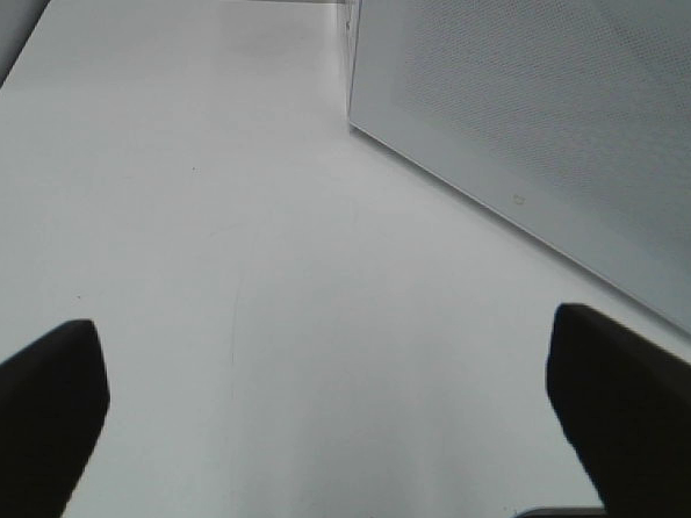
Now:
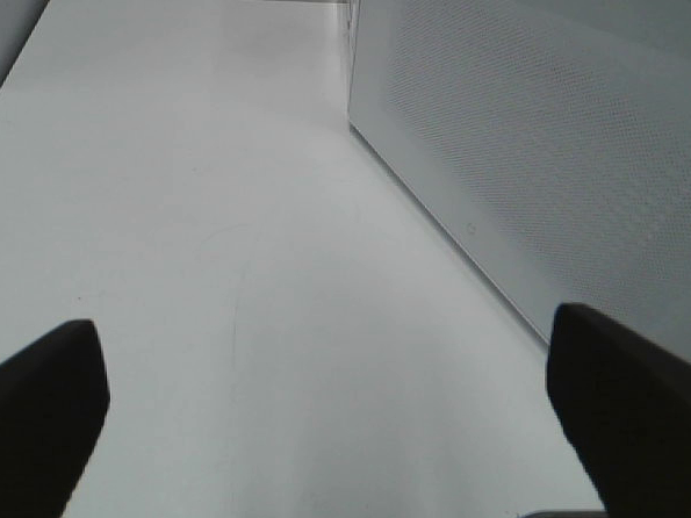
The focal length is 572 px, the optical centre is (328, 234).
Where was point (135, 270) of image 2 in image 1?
[134, 269]
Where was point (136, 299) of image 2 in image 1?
[136, 298]
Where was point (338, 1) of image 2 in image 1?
[337, 2]
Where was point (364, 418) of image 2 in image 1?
[363, 416]
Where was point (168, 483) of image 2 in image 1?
[168, 482]
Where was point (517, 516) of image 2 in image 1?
[515, 512]
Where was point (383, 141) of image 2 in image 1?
[382, 140]
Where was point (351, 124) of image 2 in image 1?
[352, 126]
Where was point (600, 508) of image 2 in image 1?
[599, 505]
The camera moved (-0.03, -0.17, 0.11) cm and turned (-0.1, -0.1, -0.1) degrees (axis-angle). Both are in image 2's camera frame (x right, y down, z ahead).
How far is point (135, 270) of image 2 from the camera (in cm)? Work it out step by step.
Same point in image 1: (134, 269)
Lens distortion: small
With the camera's turn undone = (134, 269) rotated by (0.1, 0.1, 0.1) degrees = (135, 268)
Disparity in y = 268 − 270 = -2 px, too small to triangulate
Estimated depth ≈ 42.8 cm
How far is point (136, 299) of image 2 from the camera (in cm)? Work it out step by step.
Same point in image 1: (136, 298)
Lens distortion: small
With the camera's turn undone = (136, 298) rotated by (0.1, 0.1, 0.1) degrees = (137, 297)
Disparity in y = 297 − 299 = -2 px, too small to triangulate
Estimated depth ≈ 41.2 cm
